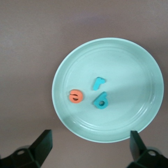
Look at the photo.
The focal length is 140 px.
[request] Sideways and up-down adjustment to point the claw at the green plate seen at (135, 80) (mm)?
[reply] right 76 mm / up 56 mm
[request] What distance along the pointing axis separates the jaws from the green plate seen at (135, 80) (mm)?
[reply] 97 mm
